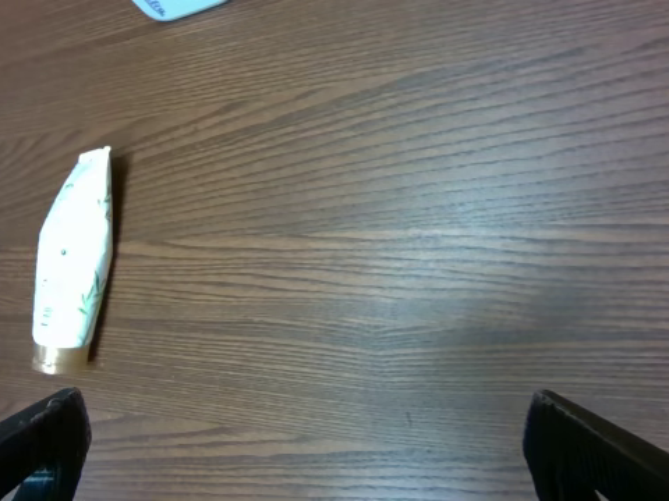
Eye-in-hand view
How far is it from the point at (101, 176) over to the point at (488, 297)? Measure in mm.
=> 342mm
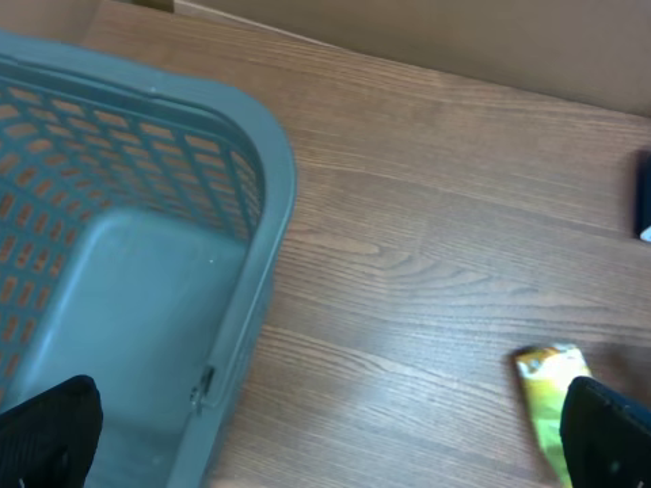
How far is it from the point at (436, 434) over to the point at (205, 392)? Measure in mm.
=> 334mm
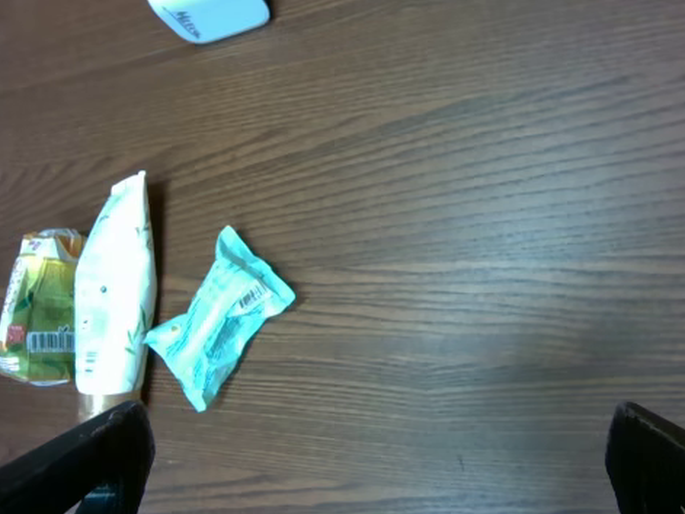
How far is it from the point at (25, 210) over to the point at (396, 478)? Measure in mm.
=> 458mm
